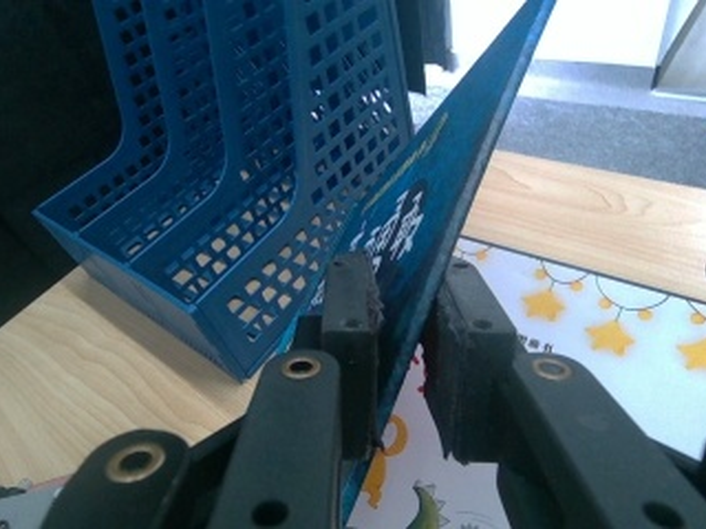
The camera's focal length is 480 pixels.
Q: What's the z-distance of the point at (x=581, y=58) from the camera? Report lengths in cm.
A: That's 167.6 cm.
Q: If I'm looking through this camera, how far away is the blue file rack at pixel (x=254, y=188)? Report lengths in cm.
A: Close to 43.0 cm.
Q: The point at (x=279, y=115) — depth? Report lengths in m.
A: It's about 0.419 m away.
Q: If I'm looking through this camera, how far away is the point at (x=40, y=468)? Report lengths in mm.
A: That's 354 mm.
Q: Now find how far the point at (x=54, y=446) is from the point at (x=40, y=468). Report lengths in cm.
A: Looks like 1.7 cm.
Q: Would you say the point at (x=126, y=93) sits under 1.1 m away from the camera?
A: yep
